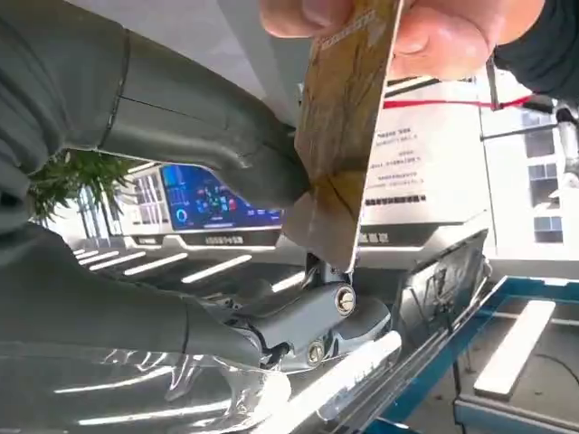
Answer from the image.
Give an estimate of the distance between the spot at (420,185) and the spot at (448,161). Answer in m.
About 0.5 meters.
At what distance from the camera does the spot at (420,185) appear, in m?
About 5.6 meters.
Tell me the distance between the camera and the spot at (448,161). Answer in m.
About 5.3 meters.
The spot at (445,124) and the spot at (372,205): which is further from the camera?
The spot at (372,205).
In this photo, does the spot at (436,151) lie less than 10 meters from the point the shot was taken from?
Yes.
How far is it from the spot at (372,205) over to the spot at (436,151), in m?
About 1.3 meters.
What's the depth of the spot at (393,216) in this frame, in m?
About 6.0 meters.
